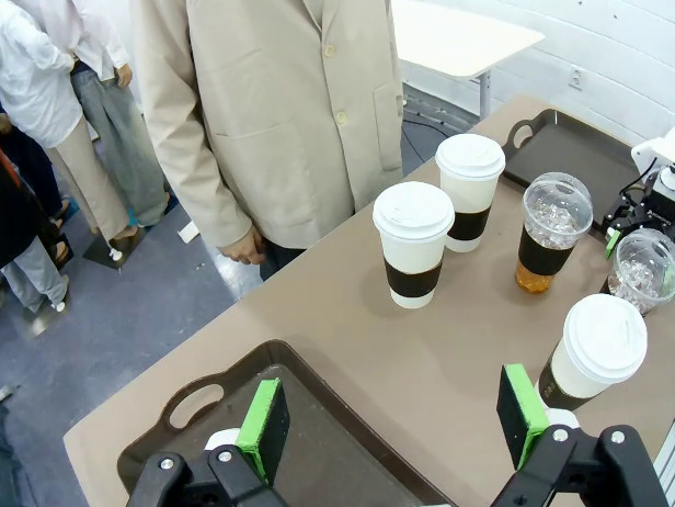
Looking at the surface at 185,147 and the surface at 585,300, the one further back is the surface at 185,147.
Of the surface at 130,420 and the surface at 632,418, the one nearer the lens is the surface at 632,418.
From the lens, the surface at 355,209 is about 28.7 in away.
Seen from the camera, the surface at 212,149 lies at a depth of 23.9 in.
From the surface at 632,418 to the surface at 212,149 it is 28.7 in.
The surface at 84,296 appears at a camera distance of 70.8 in.
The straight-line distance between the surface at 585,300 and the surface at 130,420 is 22.6 in.
